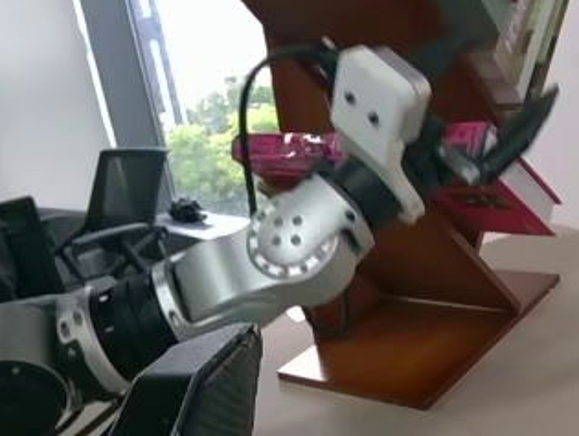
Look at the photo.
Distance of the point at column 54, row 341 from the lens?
416 mm
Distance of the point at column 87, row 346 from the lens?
409 mm
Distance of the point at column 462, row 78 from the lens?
609 mm
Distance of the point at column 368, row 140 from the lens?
398 mm
